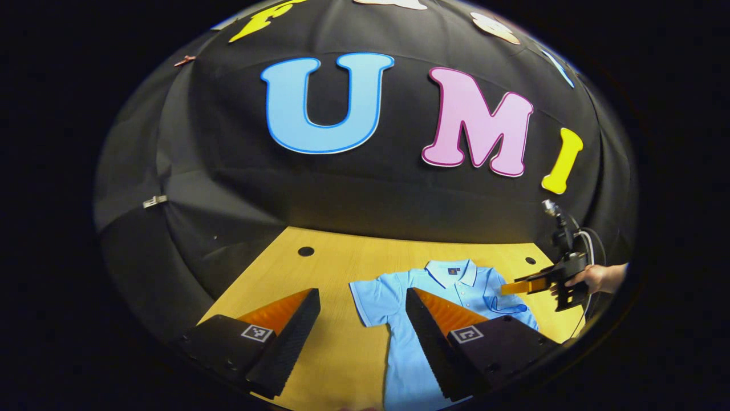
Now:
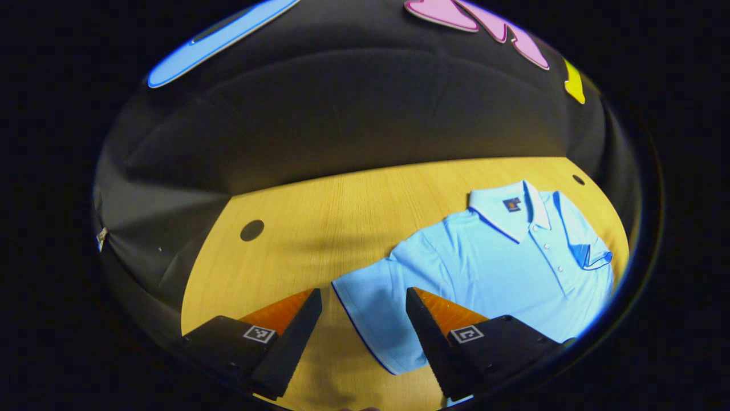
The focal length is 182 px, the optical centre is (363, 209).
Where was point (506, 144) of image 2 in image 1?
[469, 235]
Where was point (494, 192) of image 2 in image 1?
[445, 263]
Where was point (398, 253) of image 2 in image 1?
[382, 278]
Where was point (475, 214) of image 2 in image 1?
[427, 271]
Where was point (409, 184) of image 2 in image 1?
[399, 250]
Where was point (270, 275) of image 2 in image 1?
[316, 275]
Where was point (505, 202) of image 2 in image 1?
[449, 269]
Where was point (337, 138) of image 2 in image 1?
[369, 219]
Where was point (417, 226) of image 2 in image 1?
[395, 270]
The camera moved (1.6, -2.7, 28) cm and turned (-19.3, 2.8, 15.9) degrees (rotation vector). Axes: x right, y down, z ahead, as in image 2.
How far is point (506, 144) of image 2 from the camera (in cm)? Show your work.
Same point in image 1: (469, 235)
Lens distortion: too large to triangulate
Estimated depth ≈ 29.0 cm
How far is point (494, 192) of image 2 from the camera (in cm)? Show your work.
Same point in image 1: (445, 263)
Lens distortion: too large to triangulate
Estimated depth ≈ 26.2 cm
